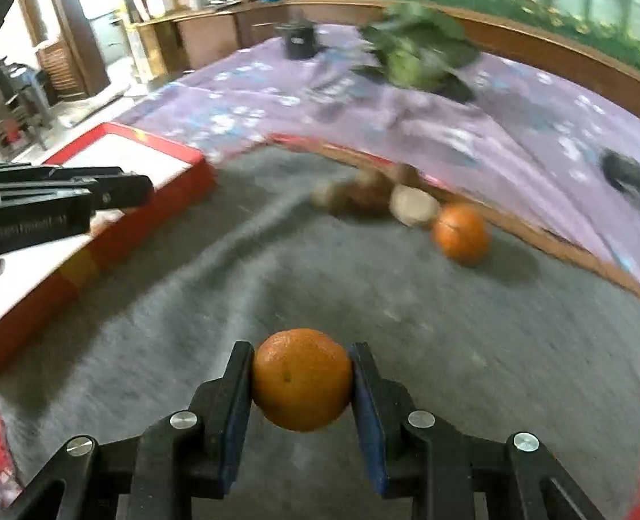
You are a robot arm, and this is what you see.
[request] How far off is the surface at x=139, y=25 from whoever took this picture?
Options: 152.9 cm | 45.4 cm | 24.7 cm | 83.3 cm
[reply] 152.9 cm
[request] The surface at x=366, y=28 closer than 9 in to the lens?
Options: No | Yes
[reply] No
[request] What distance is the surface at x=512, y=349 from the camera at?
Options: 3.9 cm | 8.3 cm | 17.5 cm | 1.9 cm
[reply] 17.5 cm
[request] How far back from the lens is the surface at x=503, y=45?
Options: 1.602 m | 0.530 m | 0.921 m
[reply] 0.921 m
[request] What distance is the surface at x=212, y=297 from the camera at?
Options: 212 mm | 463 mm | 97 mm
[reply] 212 mm
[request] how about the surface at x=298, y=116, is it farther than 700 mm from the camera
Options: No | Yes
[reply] No
